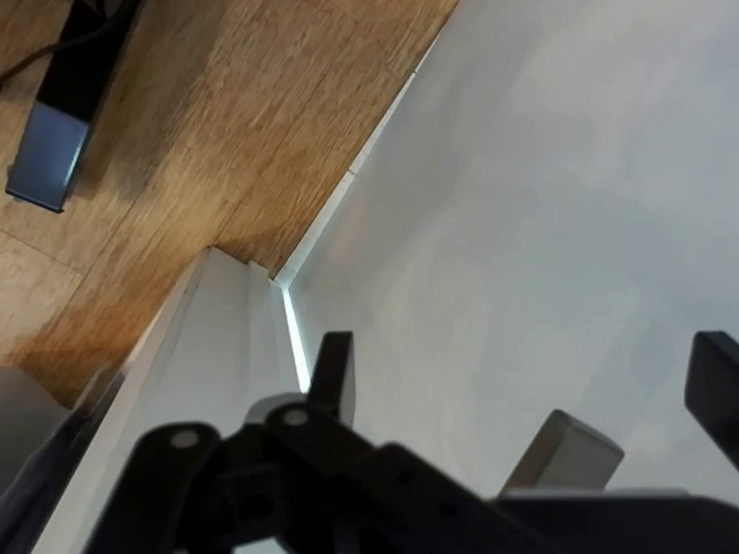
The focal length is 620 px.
nearer to lens (the dark bar at pixel column 48, row 157 / the handle at pixel column 569, row 458) - The handle
the dark bar at pixel column 48, row 157 ↔ the wood floor at pixel column 196, row 130 distance - 22.5 cm
lens-to-door at pixel column 663, row 189 distance - 41.8 cm
camera range to the wood floor at pixel column 196, row 130 - 105.6 cm
distance between the door at pixel column 663, row 189 and the handle at pixel column 569, row 458 - 30.4 cm
distance the surface at column 57, row 174 to the surface at column 344, row 109 - 45.4 cm
deeper object, the surface at column 181, row 197 vs the surface at column 322, row 407 - The surface at column 181, row 197
foreground pick, the surface at column 75, row 368 vs the surface at column 171, row 510 - The surface at column 171, row 510
